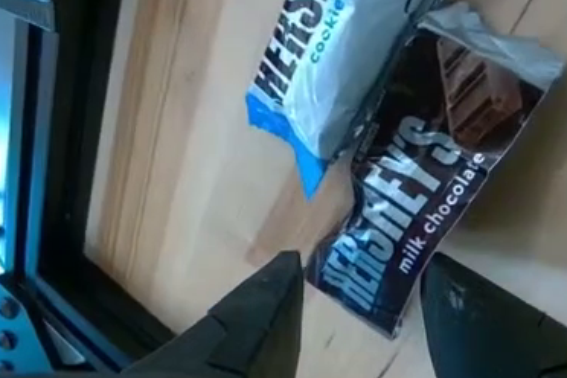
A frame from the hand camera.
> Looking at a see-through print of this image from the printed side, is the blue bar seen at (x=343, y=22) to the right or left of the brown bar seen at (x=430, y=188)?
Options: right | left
left
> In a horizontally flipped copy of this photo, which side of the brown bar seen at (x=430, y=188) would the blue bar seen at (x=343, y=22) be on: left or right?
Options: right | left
right
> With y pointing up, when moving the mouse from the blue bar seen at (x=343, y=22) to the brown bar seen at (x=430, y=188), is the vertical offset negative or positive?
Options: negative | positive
negative
